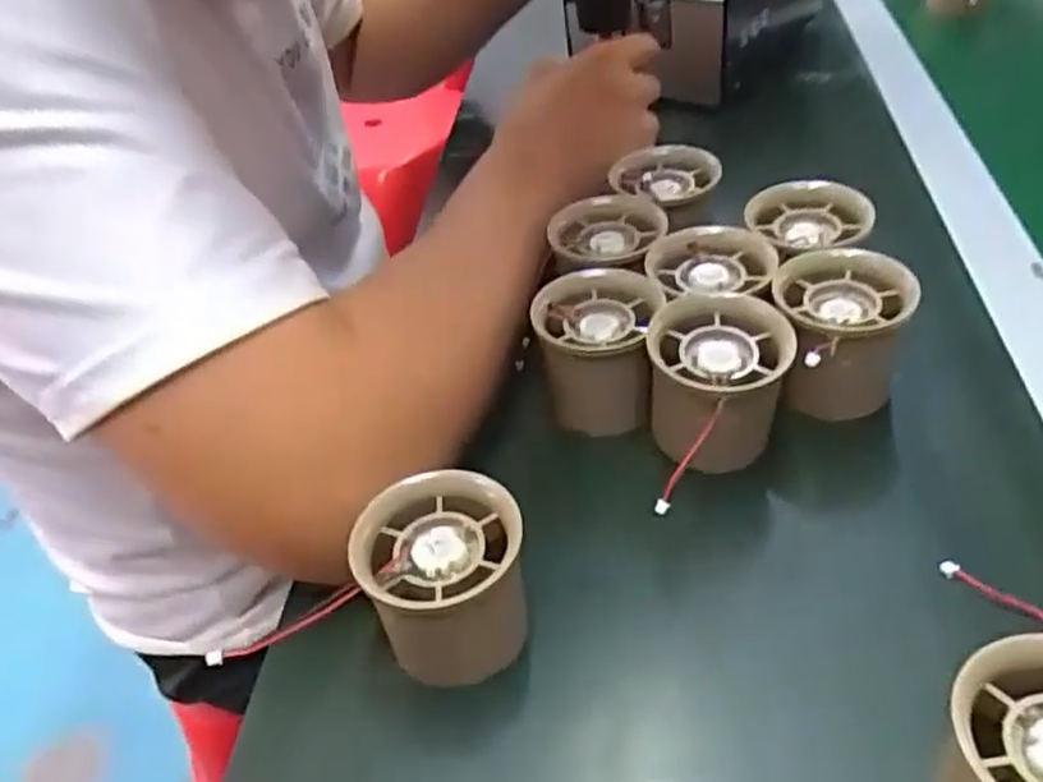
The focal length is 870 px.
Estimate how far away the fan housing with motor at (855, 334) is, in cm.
37.0
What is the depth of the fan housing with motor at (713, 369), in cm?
35.1
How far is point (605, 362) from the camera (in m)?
0.36
